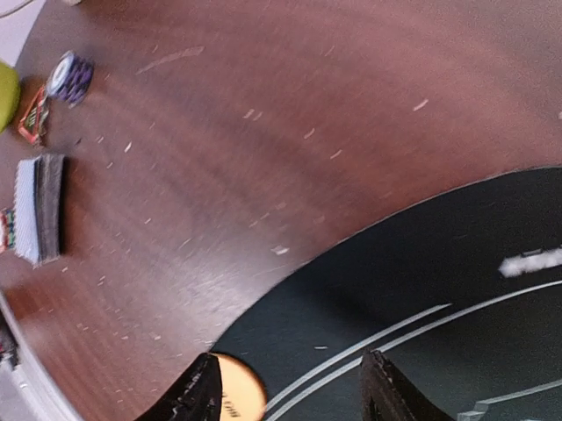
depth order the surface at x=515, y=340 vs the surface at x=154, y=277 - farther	The surface at x=154, y=277.
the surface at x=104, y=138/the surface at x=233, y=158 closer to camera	The surface at x=233, y=158.
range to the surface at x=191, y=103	6 inches.
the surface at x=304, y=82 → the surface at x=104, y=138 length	6 inches.
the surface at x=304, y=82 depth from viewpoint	5 inches.
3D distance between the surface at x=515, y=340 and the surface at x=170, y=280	7 inches.
